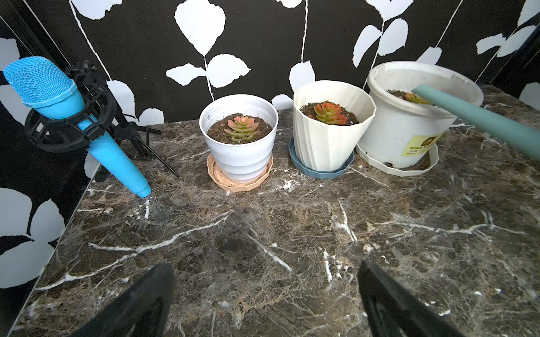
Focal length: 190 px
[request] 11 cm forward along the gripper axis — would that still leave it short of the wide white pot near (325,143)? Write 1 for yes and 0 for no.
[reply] 1
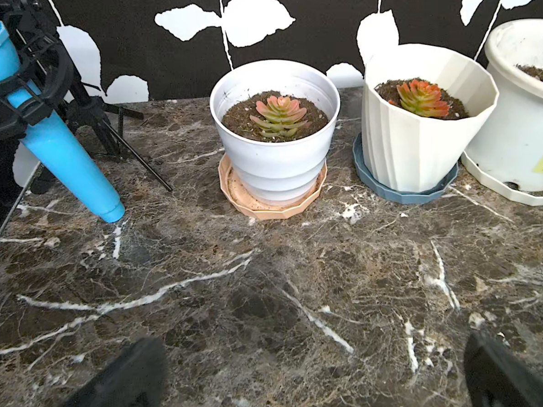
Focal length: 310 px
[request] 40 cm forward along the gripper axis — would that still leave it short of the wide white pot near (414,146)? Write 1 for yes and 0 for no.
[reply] 0
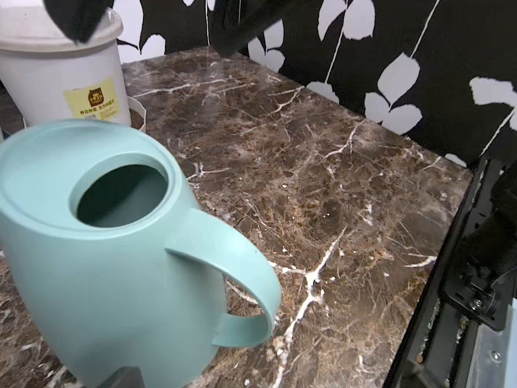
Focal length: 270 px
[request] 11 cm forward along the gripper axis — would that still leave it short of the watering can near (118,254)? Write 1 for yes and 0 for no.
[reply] 0
